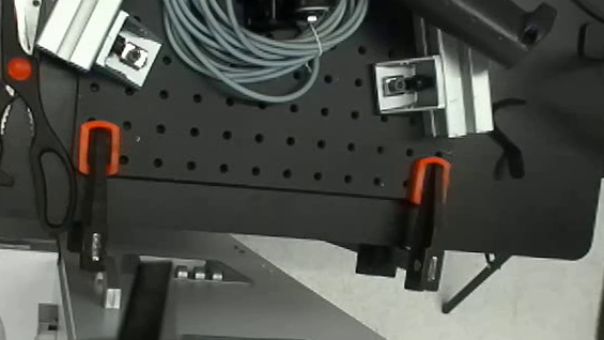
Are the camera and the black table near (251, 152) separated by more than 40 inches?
No.

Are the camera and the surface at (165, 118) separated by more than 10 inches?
Yes.

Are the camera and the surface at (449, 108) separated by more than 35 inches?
No.

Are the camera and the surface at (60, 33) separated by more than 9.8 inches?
Yes.

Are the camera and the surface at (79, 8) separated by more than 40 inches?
No.

